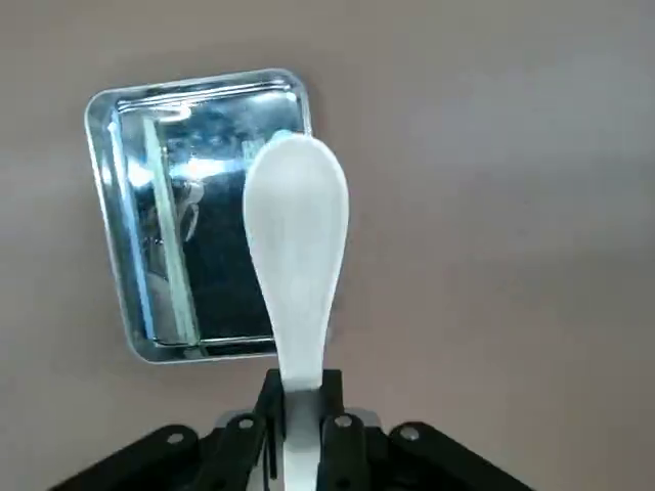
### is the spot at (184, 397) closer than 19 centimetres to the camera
no

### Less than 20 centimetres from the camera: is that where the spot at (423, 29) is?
no

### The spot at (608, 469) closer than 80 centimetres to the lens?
yes

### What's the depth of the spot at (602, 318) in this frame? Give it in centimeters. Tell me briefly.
It's roughly 38.6 centimetres from the lens.

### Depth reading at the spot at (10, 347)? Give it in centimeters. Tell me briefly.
43.4 centimetres.

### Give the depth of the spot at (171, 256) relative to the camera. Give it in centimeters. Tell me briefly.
Somewhere near 40.2 centimetres.

